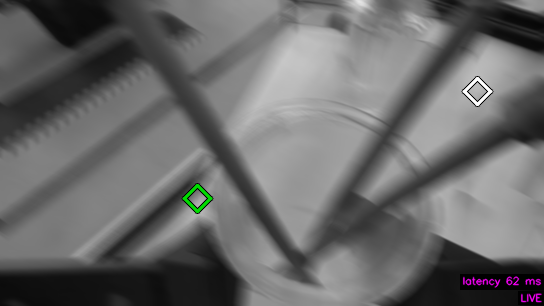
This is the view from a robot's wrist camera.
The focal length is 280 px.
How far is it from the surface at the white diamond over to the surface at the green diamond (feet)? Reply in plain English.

The Euclidean distance from the surface at the white diamond to the surface at the green diamond measures 1.7 feet.

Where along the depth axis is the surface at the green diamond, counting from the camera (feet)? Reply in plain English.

Judging by eye, the surface at the green diamond is 0.9 feet from the camera.

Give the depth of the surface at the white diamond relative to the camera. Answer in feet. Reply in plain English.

The depth of the surface at the white diamond is 1.6 feet.

